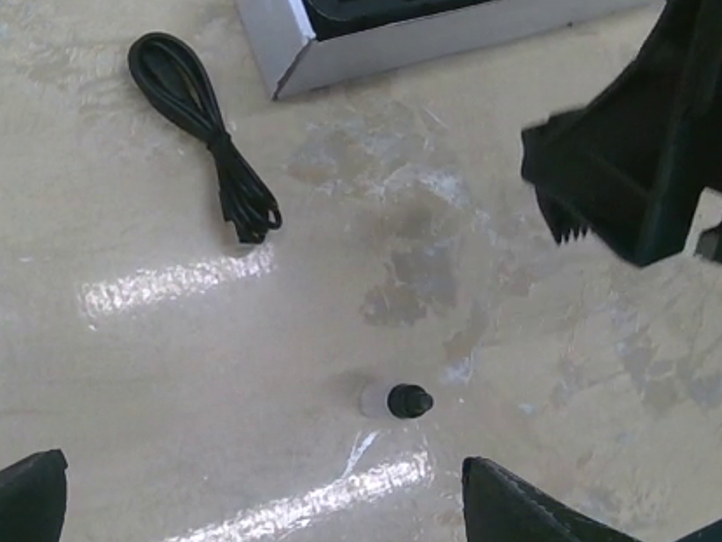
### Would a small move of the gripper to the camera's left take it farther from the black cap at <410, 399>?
yes

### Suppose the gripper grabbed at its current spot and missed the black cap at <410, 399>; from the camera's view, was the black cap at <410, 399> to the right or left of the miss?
right

